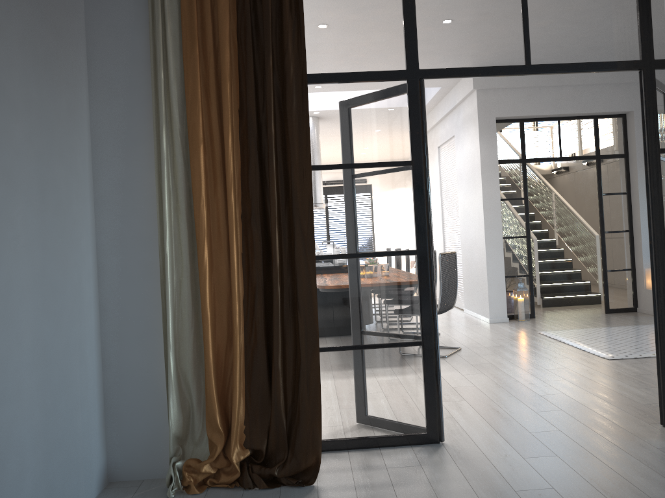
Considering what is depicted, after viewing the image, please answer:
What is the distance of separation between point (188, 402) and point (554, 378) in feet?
9.85

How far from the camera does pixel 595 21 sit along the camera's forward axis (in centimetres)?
337

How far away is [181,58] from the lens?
301cm

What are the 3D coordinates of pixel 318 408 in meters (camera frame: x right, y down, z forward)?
(-0.07, 0.85, 2.81)

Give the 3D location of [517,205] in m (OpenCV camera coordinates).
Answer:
(2.49, -0.38, 7.77)

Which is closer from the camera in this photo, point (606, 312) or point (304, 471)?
point (304, 471)

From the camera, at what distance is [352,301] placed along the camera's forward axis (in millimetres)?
3283

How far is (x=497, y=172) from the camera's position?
757 centimetres

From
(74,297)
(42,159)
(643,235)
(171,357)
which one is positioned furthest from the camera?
(643,235)

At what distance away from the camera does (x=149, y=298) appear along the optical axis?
3015 millimetres

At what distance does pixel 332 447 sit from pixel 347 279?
95 centimetres

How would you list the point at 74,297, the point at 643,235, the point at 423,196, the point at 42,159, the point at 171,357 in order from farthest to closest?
the point at 643,235 → the point at 423,196 → the point at 171,357 → the point at 74,297 → the point at 42,159

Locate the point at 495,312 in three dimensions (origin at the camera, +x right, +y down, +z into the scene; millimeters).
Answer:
(2140, 1036, 7544)

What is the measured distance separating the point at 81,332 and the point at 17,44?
1.32 meters

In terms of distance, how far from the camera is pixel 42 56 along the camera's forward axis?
2.49 metres

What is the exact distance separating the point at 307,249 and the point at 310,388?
685mm

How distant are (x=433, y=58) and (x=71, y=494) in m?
2.88

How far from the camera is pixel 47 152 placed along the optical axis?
2.50 m

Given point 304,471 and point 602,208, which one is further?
point 602,208

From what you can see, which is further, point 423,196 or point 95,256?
point 423,196

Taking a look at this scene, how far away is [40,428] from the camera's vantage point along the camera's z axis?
2295 millimetres

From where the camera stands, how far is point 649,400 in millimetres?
3875

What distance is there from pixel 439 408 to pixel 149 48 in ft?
8.31
